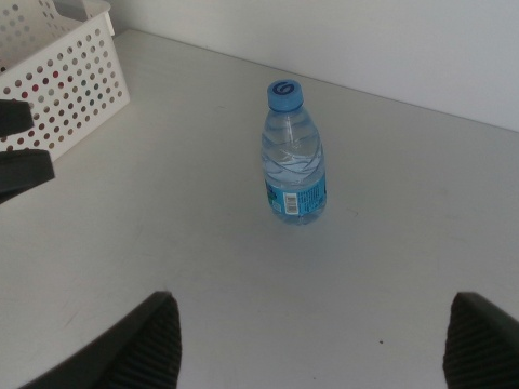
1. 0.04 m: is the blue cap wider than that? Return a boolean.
False
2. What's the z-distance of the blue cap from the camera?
0.43 m.
